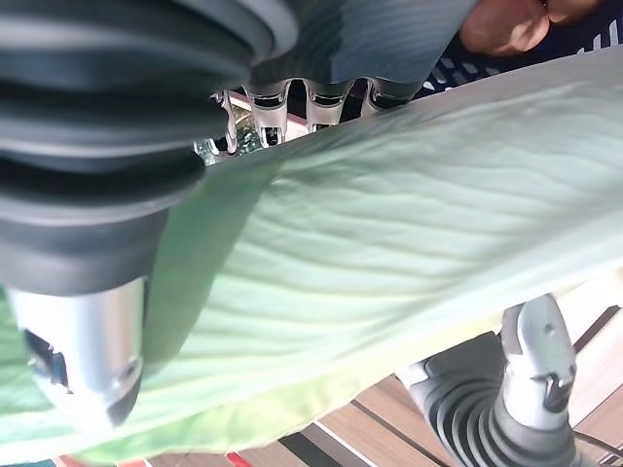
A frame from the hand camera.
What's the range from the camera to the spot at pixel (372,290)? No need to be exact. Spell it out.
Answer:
ninety-four millimetres
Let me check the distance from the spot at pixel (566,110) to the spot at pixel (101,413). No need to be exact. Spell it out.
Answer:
one hundred seventy-seven millimetres
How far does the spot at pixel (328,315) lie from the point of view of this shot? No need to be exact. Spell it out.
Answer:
ninety-eight millimetres
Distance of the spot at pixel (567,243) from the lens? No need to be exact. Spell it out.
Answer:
ninety-nine millimetres
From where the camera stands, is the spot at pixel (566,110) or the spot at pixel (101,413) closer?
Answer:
the spot at pixel (101,413)
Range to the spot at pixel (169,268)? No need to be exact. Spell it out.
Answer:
ninety-five millimetres
